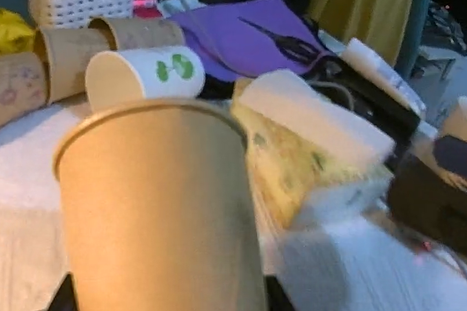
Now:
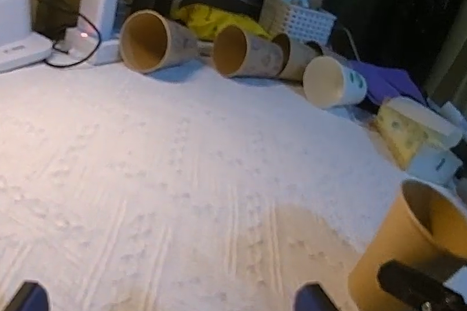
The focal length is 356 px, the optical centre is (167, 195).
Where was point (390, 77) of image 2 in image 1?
[258, 16]
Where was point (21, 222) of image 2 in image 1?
out of view
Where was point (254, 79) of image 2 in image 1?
[8, 128]
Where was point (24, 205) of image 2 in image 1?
out of view
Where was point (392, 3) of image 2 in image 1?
out of view
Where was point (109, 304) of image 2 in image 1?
out of view
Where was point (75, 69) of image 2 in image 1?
out of view
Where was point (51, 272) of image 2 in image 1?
out of view
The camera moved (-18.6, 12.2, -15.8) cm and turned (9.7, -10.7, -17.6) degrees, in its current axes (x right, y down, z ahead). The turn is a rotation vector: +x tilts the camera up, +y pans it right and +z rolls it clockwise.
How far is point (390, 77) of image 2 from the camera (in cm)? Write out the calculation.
Same point in image 1: (258, 16)
Lens distortion: too large to triangulate
Depth ~ 56.7 cm
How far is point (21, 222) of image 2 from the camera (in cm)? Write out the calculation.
Same point in image 1: out of view, so can't triangulate
Depth ~ 19.9 cm
